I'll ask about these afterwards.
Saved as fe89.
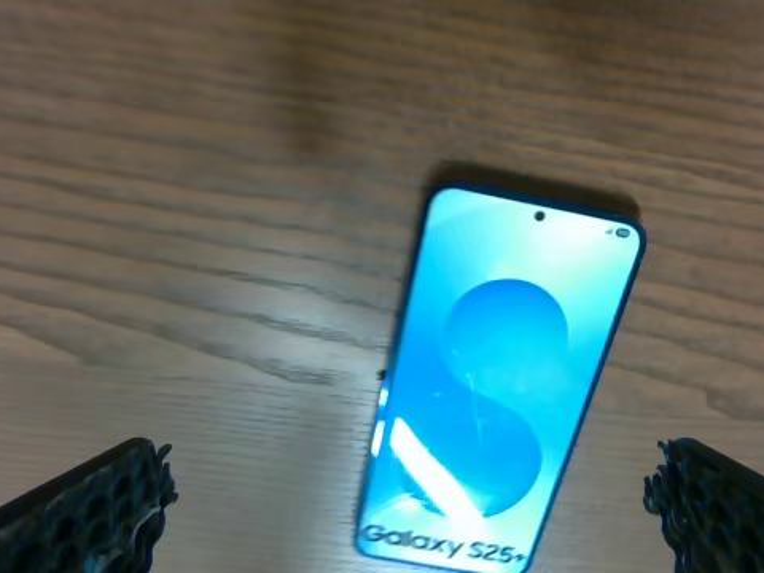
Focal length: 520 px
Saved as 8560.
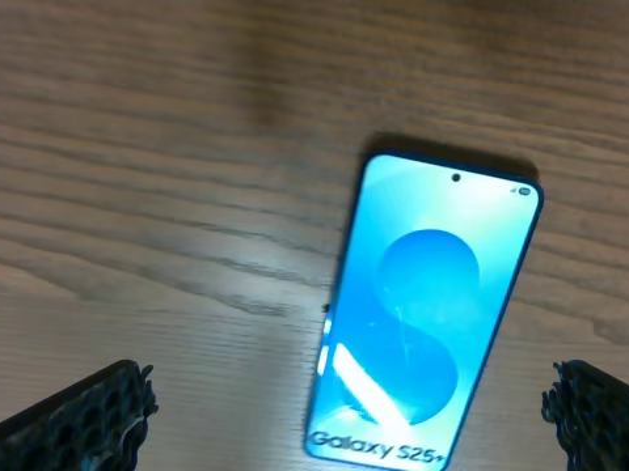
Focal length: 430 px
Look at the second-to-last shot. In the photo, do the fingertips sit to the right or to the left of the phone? left
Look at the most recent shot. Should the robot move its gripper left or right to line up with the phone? right
